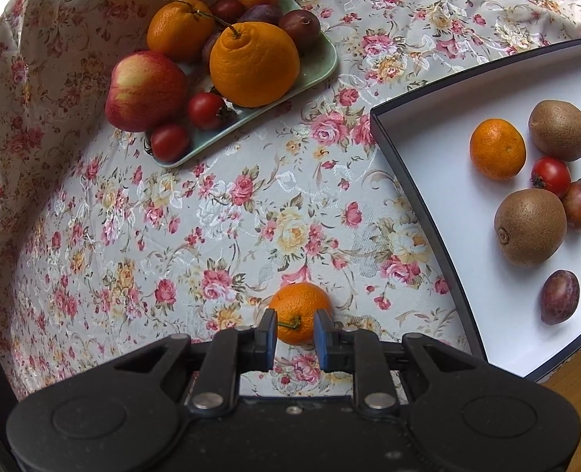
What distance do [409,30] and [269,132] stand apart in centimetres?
16.1

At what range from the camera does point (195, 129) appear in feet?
0.80

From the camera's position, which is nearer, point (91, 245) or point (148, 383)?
point (148, 383)

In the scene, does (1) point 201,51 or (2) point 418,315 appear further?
(1) point 201,51

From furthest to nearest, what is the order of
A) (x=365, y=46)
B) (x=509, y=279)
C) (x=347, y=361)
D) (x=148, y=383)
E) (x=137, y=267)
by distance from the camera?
(x=137, y=267) > (x=365, y=46) > (x=509, y=279) > (x=347, y=361) > (x=148, y=383)

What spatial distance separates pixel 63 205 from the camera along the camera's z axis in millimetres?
293

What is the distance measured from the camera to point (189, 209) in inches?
9.48

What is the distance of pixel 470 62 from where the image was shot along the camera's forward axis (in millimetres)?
184

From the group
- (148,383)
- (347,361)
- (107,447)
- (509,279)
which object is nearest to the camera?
(107,447)

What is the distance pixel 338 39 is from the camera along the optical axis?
0.22 m

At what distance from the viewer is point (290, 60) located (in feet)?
0.61

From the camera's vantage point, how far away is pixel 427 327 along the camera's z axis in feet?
0.62

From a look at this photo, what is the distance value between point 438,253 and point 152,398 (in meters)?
0.18

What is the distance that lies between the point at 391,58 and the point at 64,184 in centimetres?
39.8

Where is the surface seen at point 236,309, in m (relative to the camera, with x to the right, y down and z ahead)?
(-0.043, 0.058, 0.225)

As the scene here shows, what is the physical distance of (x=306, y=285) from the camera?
0.20 meters

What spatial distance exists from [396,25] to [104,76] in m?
0.30

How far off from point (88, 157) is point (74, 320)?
198 millimetres

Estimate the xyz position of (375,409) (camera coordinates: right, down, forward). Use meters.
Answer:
(0.017, 0.036, 0.051)

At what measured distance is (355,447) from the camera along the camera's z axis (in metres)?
0.04

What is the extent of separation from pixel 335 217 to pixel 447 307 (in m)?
0.11

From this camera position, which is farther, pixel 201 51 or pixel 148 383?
pixel 201 51

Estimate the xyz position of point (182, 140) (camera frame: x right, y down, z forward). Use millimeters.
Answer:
(-91, -81, 228)
